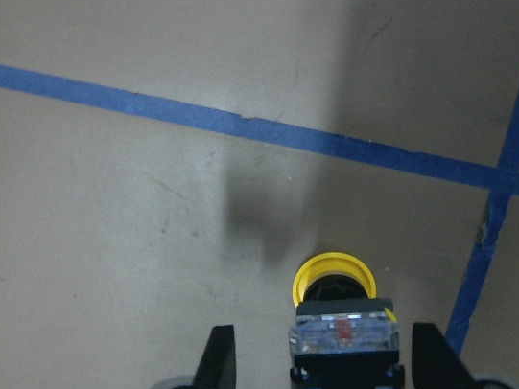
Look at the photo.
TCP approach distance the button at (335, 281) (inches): 1.1
